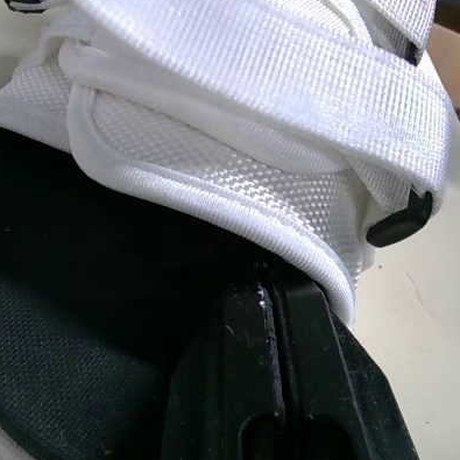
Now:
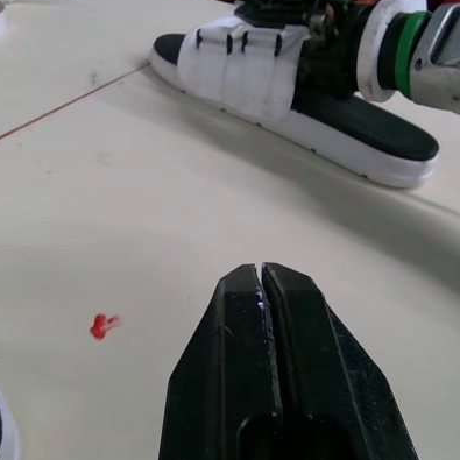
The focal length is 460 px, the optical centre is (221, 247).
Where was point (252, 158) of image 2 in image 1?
out of view
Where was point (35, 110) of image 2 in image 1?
out of view
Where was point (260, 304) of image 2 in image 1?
on the gripper
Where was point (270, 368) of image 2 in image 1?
on the gripper
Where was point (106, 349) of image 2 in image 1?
out of view
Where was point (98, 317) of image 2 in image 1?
out of view
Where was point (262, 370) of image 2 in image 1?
on the gripper
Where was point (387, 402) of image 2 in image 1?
on the gripper
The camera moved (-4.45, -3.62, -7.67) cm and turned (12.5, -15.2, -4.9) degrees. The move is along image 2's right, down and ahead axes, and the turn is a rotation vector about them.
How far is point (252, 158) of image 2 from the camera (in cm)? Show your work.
In image 1: out of view, so can't triangulate
Estimated depth ~ 32.3 cm
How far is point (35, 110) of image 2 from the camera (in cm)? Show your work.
In image 1: out of view, so can't triangulate
Estimated depth ~ 30.7 cm
